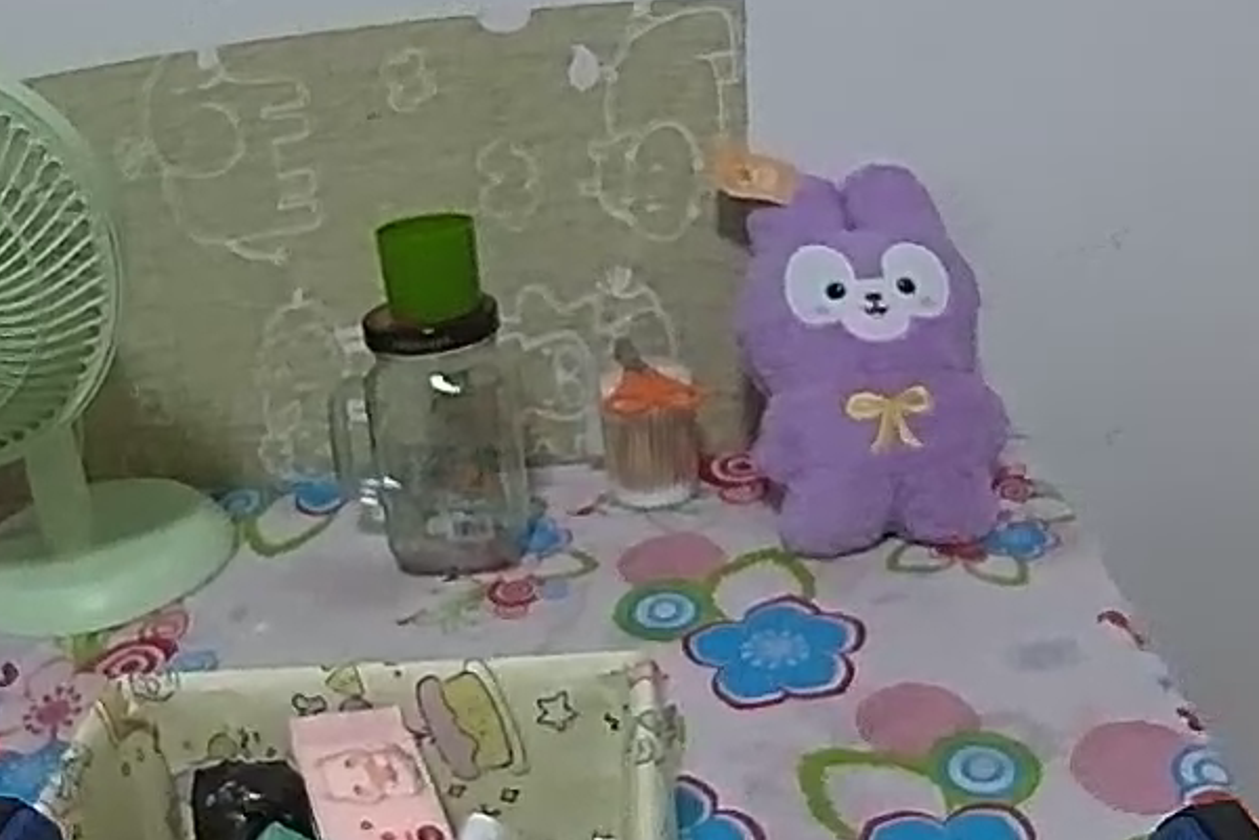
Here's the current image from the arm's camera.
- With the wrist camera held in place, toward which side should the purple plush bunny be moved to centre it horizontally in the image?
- left
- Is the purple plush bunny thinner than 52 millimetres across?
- no
